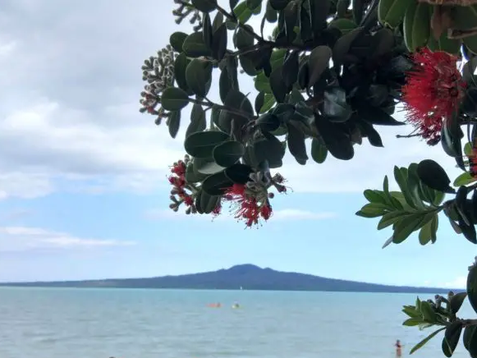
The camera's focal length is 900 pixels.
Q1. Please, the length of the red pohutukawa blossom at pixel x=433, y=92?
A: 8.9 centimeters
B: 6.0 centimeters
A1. A: 8.9 centimeters

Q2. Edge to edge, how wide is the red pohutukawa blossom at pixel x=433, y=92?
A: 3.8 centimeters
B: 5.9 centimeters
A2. B: 5.9 centimeters

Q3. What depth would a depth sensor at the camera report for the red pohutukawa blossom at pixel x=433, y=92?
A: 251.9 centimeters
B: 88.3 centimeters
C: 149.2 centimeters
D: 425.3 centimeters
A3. B: 88.3 centimeters

